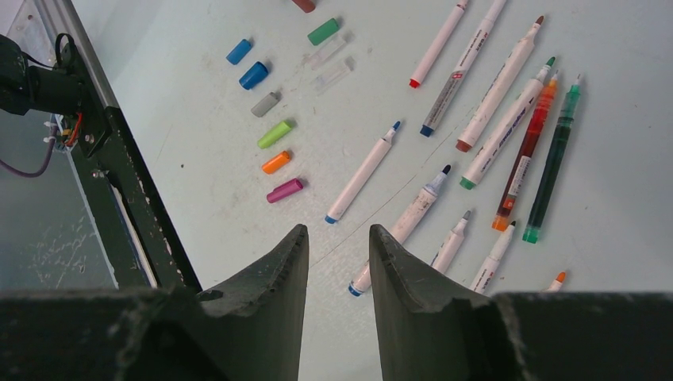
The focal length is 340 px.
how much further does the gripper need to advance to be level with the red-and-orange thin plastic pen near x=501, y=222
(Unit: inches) 2.5
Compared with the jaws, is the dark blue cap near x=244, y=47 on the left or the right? left
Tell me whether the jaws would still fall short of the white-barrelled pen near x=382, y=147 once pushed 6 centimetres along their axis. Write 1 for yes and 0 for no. 1
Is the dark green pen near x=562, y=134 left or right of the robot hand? right
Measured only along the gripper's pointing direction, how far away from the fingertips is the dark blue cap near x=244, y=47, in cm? 28.6
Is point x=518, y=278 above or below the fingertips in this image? below
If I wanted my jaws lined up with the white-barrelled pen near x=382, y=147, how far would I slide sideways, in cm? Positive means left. -3.8
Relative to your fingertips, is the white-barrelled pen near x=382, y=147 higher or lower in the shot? higher
